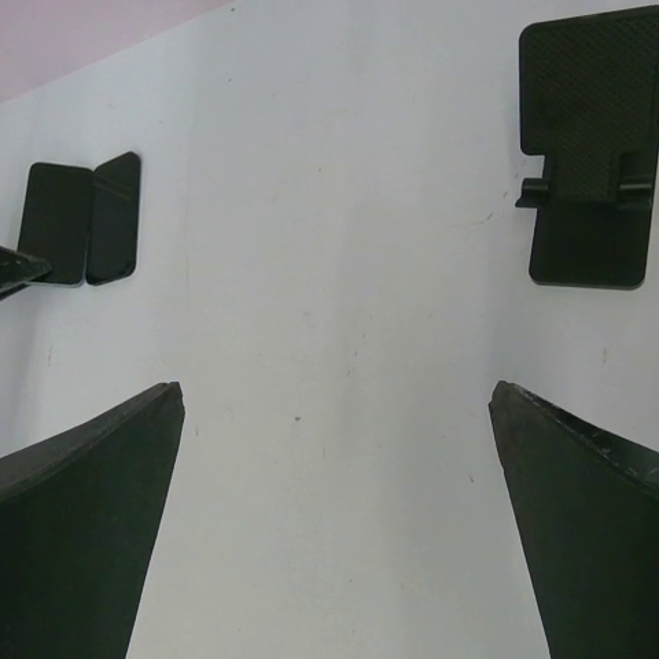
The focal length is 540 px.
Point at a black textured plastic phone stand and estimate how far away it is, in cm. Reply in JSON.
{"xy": [592, 146], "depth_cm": 28.2}
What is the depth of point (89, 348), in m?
0.574
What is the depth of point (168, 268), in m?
0.544
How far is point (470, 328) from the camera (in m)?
0.385
